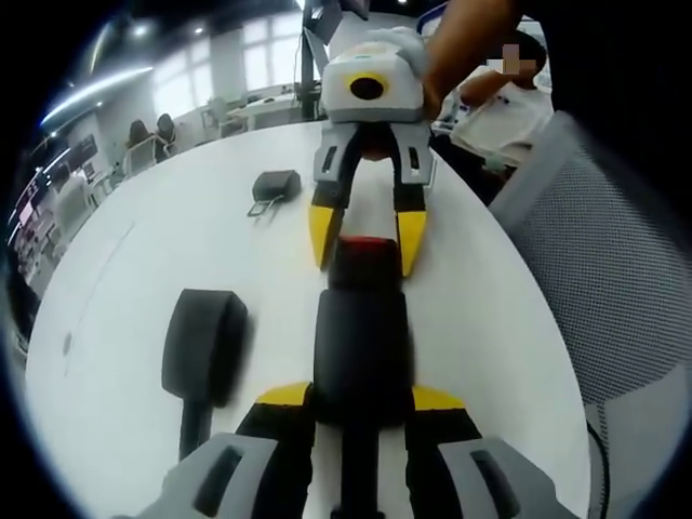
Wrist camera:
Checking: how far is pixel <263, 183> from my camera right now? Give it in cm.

24 cm from the camera.

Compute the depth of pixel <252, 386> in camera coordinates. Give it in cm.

12 cm, roughly.

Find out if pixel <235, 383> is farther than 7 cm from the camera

yes

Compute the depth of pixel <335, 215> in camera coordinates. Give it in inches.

Somewhere near 7 in.

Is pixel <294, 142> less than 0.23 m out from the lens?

no

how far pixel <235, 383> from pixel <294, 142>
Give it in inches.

I get 18 in.

